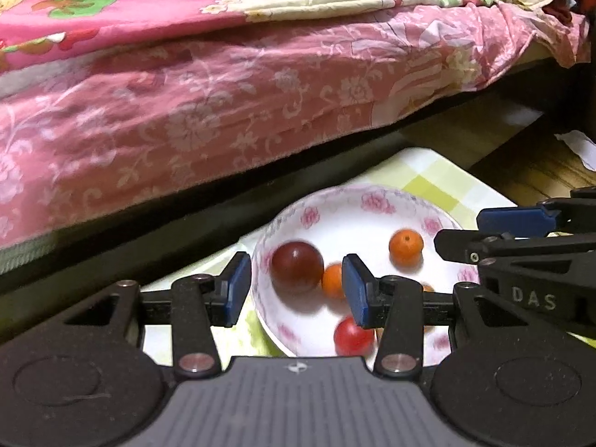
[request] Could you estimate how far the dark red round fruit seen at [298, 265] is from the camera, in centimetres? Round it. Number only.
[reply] 25
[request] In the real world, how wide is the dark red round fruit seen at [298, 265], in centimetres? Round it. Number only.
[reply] 4
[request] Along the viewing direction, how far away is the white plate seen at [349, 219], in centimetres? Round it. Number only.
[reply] 32
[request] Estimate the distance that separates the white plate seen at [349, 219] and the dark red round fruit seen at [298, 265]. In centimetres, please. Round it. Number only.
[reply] 9
